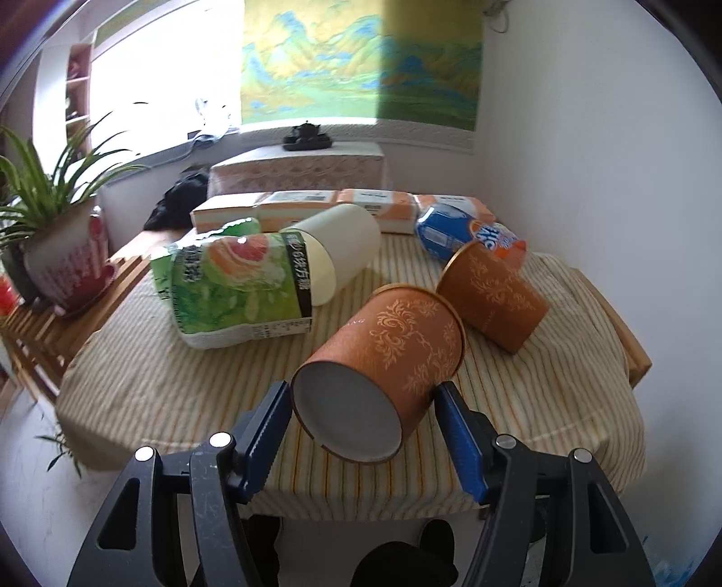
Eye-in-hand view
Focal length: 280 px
> Compared to point [376, 435], how much farther from the lens is point [377, 160]?
(A) 246 millimetres (B) 447 millimetres (C) 812 millimetres
(C) 812 millimetres
> what is distance between point [567, 474] and point [149, 269]
(A) 528 millimetres (B) 110 millimetres (C) 241 millimetres (D) 1161 millimetres
(A) 528 millimetres
> Calculate the distance from point [152, 370] to point [376, 435].
(A) 287 millimetres (B) 194 millimetres
(B) 194 millimetres
> Estimate how far from the lens point [152, 370] is.
(A) 388 millimetres (B) 179 millimetres
(B) 179 millimetres
> camera to point [341, 380] distance pls
(A) 179 millimetres (B) 104 millimetres
(B) 104 millimetres
